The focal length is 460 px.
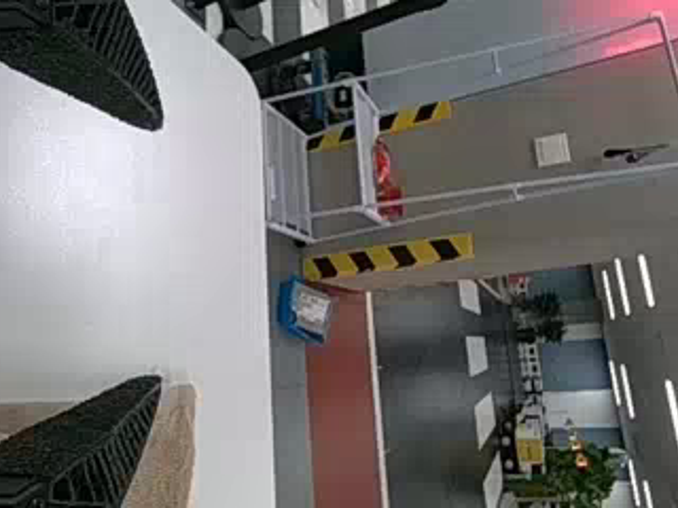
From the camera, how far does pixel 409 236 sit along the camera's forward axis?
1991 millimetres

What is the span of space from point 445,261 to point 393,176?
453 millimetres

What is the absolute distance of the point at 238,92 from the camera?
17.31 inches

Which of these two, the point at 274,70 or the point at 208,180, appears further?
the point at 274,70

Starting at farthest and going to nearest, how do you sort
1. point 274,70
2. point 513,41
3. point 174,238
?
point 274,70 > point 513,41 > point 174,238

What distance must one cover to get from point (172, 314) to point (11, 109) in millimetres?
156

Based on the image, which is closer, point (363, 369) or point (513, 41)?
point (513, 41)

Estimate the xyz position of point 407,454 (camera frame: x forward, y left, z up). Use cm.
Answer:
(333.3, -50.2, -146.1)

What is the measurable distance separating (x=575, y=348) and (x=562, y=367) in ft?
2.166

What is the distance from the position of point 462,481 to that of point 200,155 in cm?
522.8

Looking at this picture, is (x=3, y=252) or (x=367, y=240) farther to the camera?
(x=367, y=240)

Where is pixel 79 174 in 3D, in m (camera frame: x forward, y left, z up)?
(0.279, 0.157, 0.048)

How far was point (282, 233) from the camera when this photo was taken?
2.086 metres

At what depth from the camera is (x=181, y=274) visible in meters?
0.339

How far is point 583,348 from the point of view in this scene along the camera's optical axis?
12.945 meters

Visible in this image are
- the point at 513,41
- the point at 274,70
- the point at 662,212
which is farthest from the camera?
the point at 274,70

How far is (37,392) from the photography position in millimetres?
239

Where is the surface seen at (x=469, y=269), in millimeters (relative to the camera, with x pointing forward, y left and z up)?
(2337, -666, -81)

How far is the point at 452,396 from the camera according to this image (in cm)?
491.8

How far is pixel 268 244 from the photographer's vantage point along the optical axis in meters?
1.968

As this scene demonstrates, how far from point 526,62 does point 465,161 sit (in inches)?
18.47

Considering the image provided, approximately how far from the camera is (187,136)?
36.8 centimetres

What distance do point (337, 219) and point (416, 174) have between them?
1.345ft
